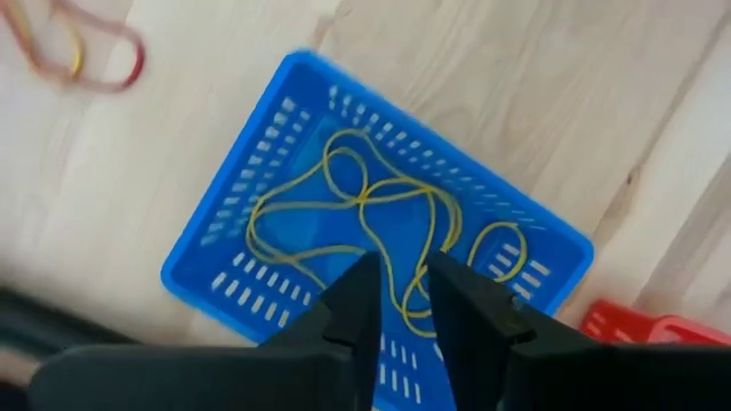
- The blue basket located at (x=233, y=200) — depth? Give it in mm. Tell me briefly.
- The blue basket located at (x=233, y=200) lies at roughly 166 millimetres from the camera.
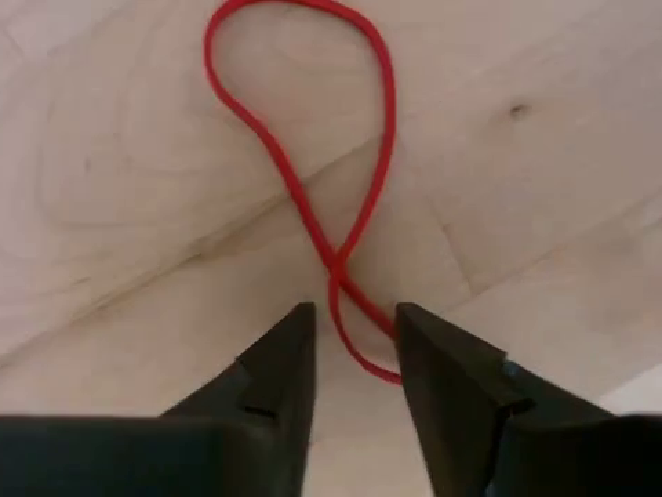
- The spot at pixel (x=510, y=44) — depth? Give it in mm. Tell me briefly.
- The spot at pixel (x=510, y=44) lies at roughly 99 millimetres from the camera.
